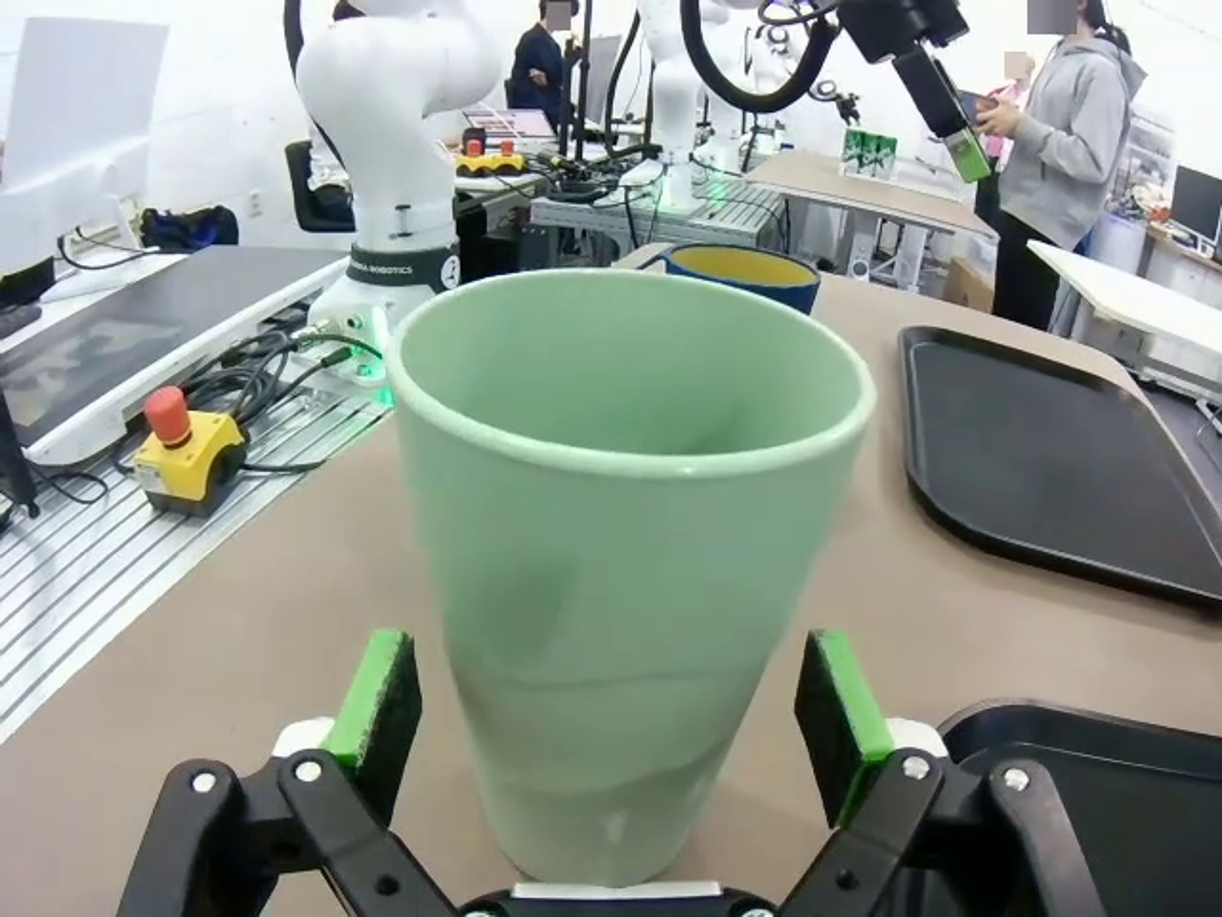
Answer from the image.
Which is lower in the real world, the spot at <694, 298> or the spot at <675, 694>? spot at <675, 694>
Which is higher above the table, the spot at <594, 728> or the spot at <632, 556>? spot at <632, 556>
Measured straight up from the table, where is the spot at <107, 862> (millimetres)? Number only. 0
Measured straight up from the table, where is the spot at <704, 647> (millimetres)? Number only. 122
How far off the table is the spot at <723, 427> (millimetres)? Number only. 129
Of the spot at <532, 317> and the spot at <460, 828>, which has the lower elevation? spot at <460, 828>
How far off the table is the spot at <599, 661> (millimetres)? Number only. 120
